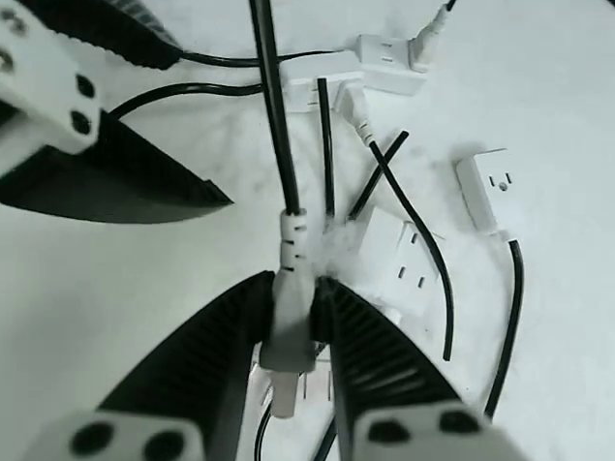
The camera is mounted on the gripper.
straight-line distance the free outlet socket at column 404, row 255 to the two-prong plug at column 289, row 342 - 13 cm.
farther item, the two-prong plug at column 289, row 342 vs the free outlet socket at column 404, row 255 - The free outlet socket.
nearest to cam (the spot at pixel column 25, row 276|the spot at pixel column 286, row 174) - The spot at pixel column 286, row 174.
distance between the spot at pixel column 25, row 276 and the spot at pixel column 534, row 425 - 28 cm.
direct distance the spot at pixel column 286, row 174–the spot at pixel column 247, row 169 - 15 cm.
camera range to the spot at pixel column 521, row 297 - 27 cm.
the spot at pixel column 294, row 147-the spot at pixel column 126, row 330 closer to camera - The spot at pixel column 126, row 330.
